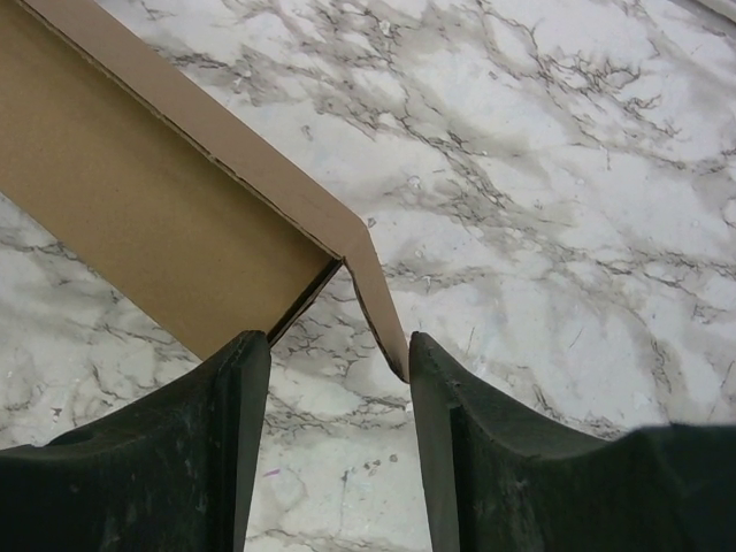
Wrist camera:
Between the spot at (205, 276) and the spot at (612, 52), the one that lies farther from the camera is the spot at (612, 52).
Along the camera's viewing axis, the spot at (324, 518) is 33.5 centimetres out.
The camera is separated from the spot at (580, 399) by 37.3 centimetres.
